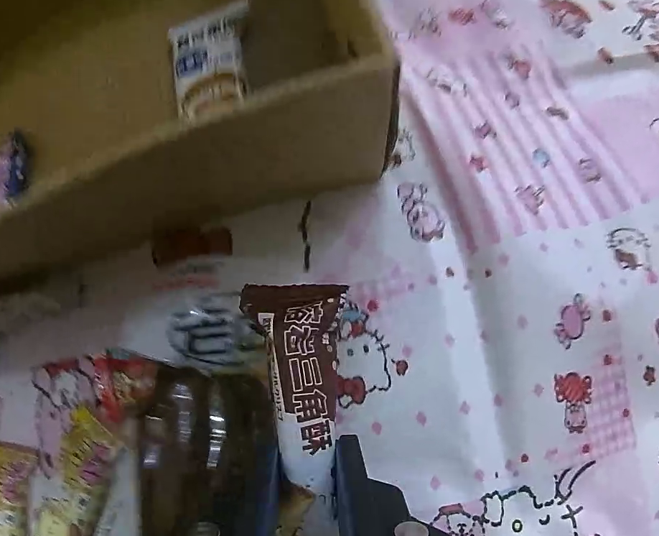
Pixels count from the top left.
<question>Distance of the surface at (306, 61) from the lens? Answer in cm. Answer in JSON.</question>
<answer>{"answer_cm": 18.4}</answer>
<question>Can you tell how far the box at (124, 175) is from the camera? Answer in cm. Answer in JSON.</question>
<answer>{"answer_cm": 10.4}</answer>
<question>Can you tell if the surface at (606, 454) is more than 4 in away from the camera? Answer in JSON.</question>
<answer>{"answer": true}</answer>
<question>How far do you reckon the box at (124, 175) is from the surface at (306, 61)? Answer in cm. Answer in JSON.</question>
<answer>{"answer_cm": 11.3}</answer>
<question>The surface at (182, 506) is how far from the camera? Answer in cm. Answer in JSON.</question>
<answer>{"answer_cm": 13.1}</answer>
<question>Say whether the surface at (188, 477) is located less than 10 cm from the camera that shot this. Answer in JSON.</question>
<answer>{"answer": false}</answer>
